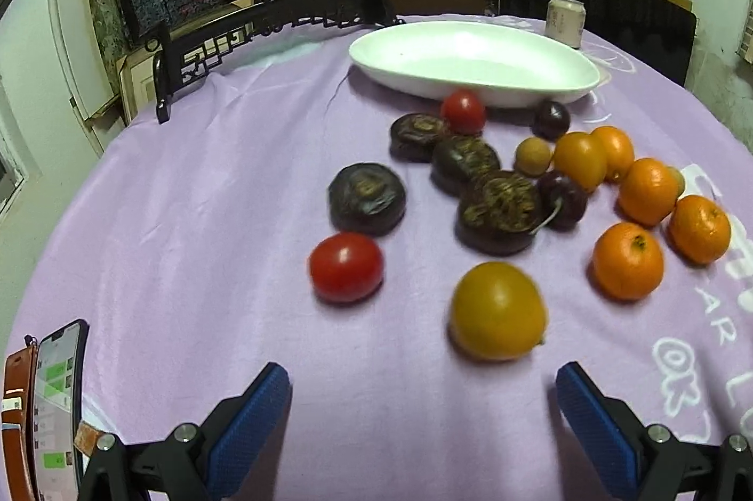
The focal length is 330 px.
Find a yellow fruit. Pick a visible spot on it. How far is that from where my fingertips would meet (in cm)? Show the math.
Where the fingertips would meet: pixel (420, 355), depth ≈ 13.1 cm
Yellow fruit: pixel (498, 311), depth ≈ 10.6 cm
Ahead = object depth - fingertip depth = 10.6 - 13.1 = -2.5 cm
Right of the fingertips ≈ 2.6 cm
Down from the fingertips ≈ -2.1 cm
Distance = √(ahead² + right² + down²) = √((-2.5)² + 2.6² + (-2.1)²) = 4.2 cm
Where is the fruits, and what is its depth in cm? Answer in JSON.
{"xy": [496, 199], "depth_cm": 14.4}
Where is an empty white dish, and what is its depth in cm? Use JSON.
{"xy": [474, 64], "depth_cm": 30.6}
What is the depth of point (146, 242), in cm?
16.6
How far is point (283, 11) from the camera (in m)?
0.342
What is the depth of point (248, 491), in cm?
9.1
